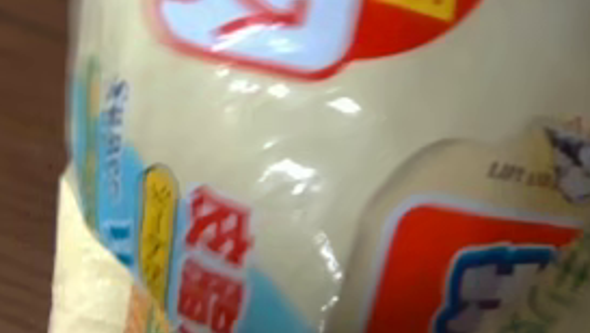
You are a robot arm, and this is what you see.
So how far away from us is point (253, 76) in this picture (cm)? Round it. Depth: 7 cm.
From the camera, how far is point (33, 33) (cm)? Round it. Maybe 22 cm.
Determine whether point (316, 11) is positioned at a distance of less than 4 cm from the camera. No
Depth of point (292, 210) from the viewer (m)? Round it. Estimated at 0.07 m.
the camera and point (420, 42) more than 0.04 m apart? Yes
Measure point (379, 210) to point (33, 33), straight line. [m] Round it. Looks like 0.18 m.
